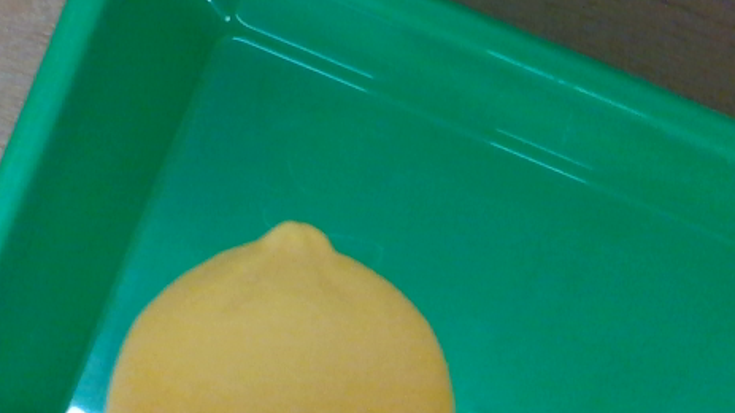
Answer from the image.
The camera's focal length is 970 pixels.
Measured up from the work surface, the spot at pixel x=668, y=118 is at 136 mm.
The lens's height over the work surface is 431 mm.
